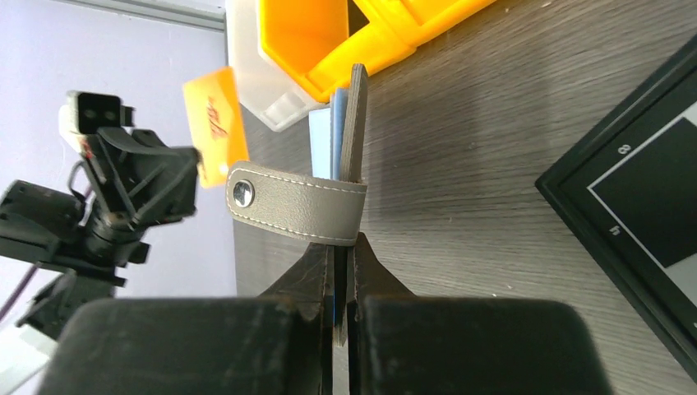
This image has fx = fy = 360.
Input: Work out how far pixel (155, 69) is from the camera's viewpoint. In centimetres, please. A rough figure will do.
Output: Roughly 75 cm.
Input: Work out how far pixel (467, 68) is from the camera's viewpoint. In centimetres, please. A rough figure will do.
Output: Roughly 21 cm.
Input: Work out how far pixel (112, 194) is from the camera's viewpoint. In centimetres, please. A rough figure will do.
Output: Roughly 32 cm.
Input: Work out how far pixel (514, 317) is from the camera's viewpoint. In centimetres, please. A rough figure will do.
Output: Roughly 3 cm.
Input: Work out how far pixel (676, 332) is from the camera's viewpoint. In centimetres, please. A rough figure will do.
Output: Roughly 11 cm.
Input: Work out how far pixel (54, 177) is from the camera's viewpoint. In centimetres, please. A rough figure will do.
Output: Roughly 66 cm.
